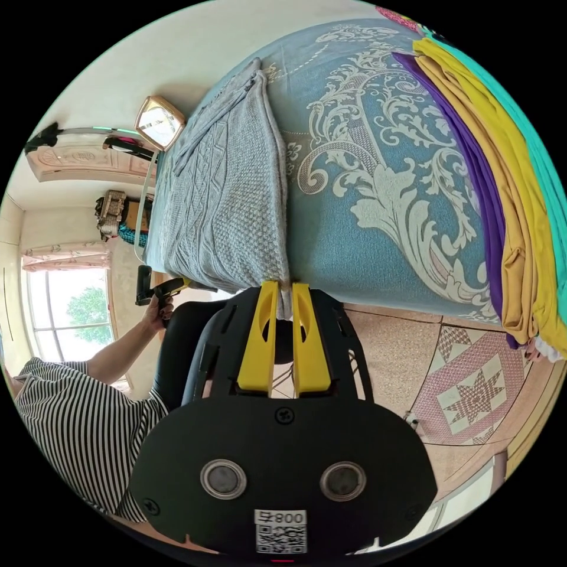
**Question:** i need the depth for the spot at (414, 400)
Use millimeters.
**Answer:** Roughly 555 mm.

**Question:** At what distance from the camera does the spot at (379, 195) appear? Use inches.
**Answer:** Roughly 5.2 in.

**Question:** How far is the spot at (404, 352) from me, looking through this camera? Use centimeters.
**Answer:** Roughly 61.6 cm.

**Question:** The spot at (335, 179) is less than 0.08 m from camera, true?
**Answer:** Nope.

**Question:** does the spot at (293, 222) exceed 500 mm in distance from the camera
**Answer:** Nope.

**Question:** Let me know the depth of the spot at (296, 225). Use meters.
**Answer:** Roughly 0.197 m.

